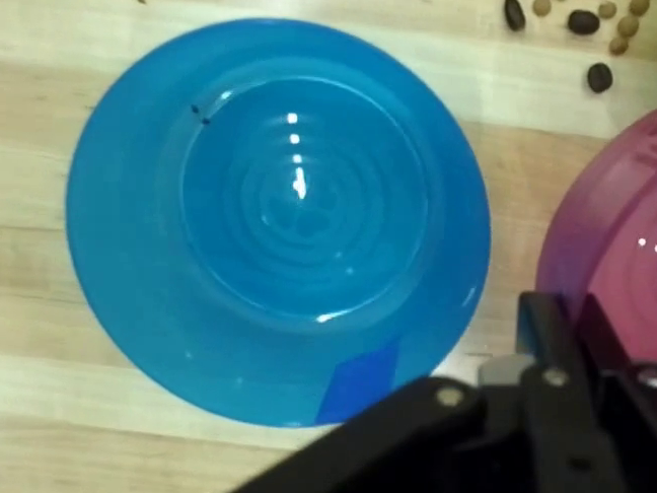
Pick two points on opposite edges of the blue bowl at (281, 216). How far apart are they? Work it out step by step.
Physical size ≈ 13.7 cm
Edge pixels: (99, 321), (452, 119)
Size in pixels = √((452 - 99)² + (321 - 119)²) = 407 px
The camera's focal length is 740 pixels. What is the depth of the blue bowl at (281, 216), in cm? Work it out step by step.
Distance = focal length × physical size / size in pixels = 740 × 13.7 / 407 = 24.9 cm
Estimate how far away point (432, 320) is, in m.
0.257
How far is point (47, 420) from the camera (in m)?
0.280
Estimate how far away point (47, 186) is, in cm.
25.3
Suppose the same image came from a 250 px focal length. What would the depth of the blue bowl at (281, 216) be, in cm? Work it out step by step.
Distance = focal length × physical size / size in pixels = 250 × 13.7 / 407 = 8.4 cm
